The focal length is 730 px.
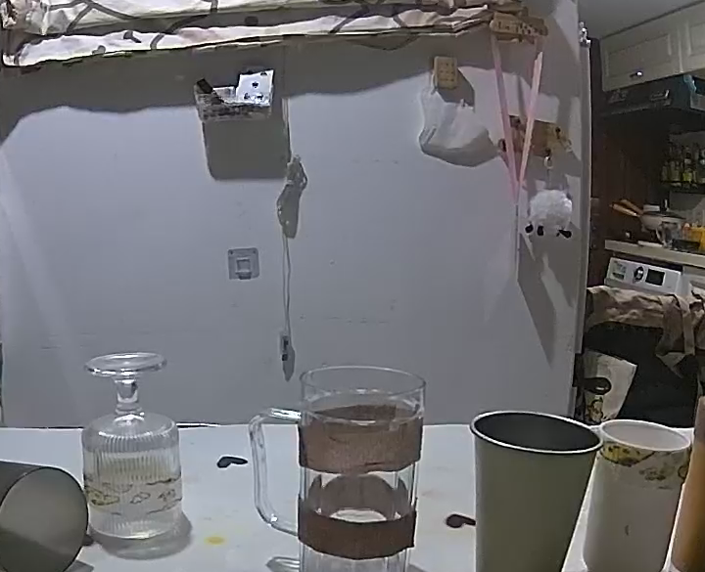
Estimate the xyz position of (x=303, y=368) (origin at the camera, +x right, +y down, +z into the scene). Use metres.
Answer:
(-0.092, 0.153, 1.354)

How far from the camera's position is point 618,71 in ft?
10.96

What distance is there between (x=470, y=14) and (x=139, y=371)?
3.434 feet

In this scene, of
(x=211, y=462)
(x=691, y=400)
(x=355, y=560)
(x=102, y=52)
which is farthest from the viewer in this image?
(x=691, y=400)

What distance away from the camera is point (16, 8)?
3.778 ft

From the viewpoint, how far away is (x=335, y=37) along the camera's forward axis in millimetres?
1282

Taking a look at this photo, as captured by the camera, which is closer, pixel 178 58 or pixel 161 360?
pixel 161 360

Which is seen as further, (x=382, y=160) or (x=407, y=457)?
(x=382, y=160)

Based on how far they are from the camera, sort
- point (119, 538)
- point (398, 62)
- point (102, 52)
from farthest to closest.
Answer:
point (398, 62), point (102, 52), point (119, 538)

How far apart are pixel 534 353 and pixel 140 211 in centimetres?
78.9

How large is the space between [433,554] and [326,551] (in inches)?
3.95

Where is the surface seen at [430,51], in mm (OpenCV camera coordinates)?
(154, -447, 1328)

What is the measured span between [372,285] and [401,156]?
0.807 ft

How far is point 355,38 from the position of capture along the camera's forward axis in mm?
1287

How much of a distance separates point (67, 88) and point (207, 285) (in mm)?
456

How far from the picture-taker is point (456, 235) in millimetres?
1369

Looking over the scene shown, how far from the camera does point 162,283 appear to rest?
1.31m

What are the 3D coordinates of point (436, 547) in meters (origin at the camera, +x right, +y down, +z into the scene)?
(0.061, 0.179, 0.485)

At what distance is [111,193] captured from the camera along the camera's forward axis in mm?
1277

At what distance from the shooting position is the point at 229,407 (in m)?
1.34

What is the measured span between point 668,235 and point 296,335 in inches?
88.08

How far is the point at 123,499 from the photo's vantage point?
1.554ft

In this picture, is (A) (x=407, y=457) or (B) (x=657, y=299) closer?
(A) (x=407, y=457)
